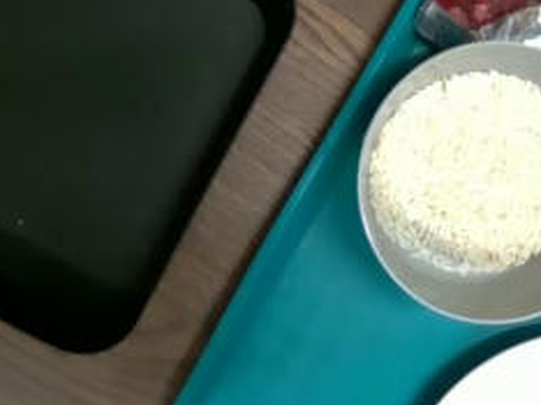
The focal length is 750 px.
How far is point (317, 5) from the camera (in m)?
0.35
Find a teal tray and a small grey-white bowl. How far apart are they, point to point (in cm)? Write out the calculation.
Teal tray: pixel (327, 369), depth ~ 37.1 cm
Small grey-white bowl: pixel (512, 295), depth ~ 35.4 cm
Gap in the image plane ~ 9.4 cm
Depth gap = 37.1 - 35.4 = 1.7 cm
Distance = sqrt(gap in the image plane**2 + depth gap**2) = sqrt(9.4**2 + 1.7**2) = 9.6 cm
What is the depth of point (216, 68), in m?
0.35
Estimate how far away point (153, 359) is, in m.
0.36
